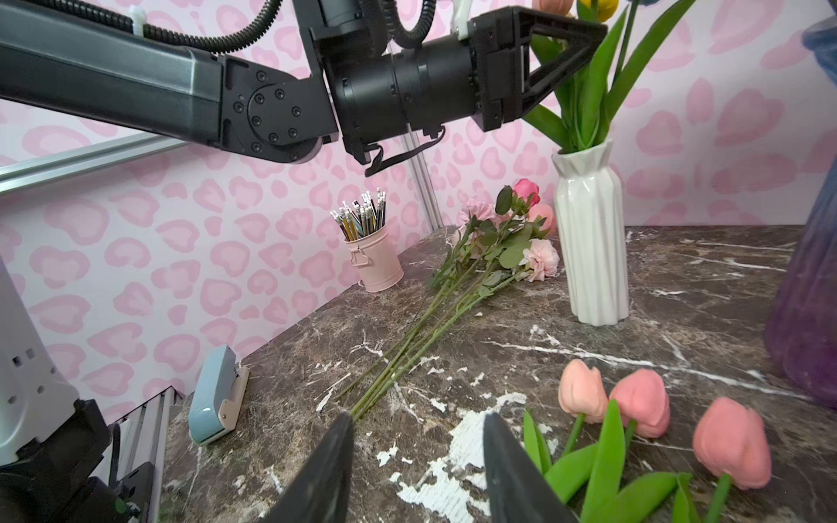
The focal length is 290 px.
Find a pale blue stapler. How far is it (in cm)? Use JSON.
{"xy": [213, 398], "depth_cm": 38.9}
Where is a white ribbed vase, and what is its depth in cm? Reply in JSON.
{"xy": [592, 236], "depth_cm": 29.0}
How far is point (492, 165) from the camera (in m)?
0.694
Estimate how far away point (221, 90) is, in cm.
19.4
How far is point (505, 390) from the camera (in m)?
0.300
